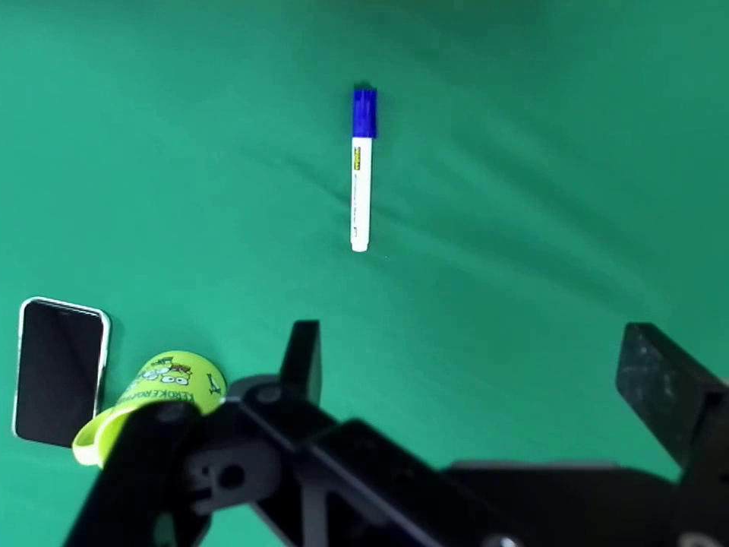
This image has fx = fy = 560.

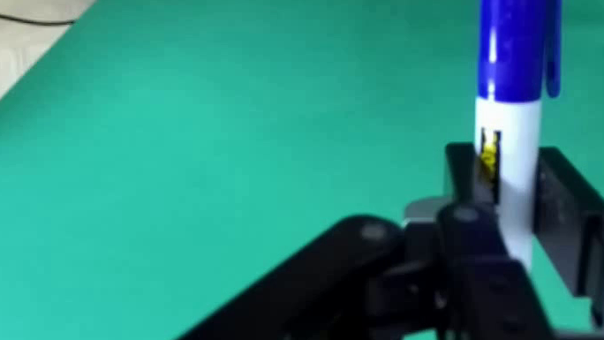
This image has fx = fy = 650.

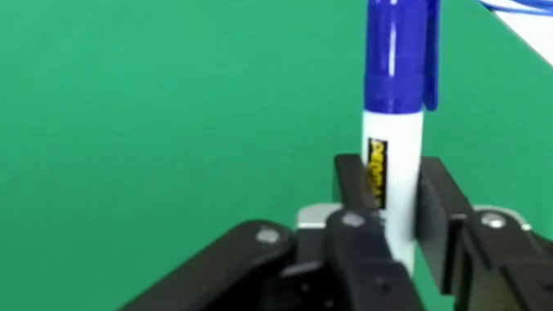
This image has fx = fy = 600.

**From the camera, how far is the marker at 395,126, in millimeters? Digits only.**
161

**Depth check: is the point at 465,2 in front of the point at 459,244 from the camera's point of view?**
no

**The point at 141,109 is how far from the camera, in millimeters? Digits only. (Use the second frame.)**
385

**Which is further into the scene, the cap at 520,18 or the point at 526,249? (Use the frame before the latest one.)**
point at 526,249

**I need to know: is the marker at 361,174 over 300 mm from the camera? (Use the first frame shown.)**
yes

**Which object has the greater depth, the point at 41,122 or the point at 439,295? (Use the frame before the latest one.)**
point at 41,122

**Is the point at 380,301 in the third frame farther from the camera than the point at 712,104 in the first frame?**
no

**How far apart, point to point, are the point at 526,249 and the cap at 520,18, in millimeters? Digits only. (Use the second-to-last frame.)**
60

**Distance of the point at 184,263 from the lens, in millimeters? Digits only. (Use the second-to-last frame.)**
391

